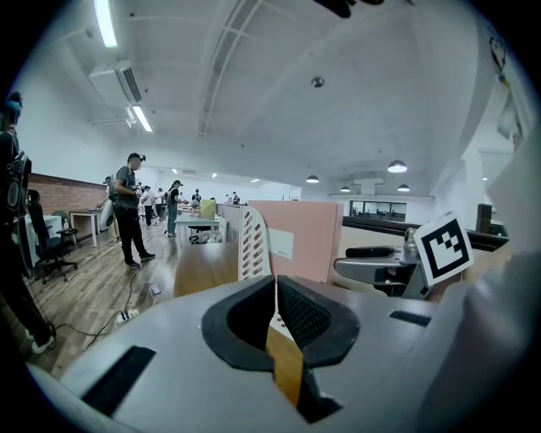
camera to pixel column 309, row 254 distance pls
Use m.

0.237

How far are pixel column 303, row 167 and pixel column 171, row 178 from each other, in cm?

600.7

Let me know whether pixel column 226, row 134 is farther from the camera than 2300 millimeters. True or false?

True.

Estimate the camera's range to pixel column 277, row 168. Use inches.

205.7

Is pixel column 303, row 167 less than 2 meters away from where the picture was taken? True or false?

False.

